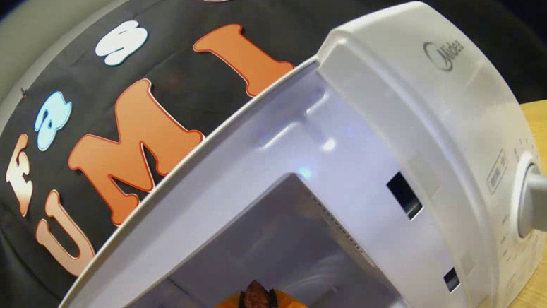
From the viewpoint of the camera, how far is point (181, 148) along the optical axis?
50.7 centimetres

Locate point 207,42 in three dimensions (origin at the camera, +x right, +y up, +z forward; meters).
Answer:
(-0.174, 0.367, 0.548)

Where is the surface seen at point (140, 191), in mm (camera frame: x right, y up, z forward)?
(-335, -95, 487)

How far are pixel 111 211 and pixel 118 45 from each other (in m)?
0.609

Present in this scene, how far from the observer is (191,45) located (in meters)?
0.544

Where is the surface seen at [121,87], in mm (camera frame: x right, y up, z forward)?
(-421, 243, 516)

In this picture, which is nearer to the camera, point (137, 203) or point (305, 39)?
point (137, 203)

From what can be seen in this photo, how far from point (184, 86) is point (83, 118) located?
348 millimetres

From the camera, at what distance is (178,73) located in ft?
1.739

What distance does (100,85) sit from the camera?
20.30 inches

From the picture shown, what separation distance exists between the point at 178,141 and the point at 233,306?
0.481 metres

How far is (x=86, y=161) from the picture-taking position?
483 millimetres

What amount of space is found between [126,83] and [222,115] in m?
0.322

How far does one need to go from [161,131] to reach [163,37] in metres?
0.356

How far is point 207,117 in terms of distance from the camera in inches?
20.51

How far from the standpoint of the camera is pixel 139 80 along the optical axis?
0.521m

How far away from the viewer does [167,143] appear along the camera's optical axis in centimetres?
50.5

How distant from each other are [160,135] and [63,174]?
0.388 m

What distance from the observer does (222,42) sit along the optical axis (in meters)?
0.551
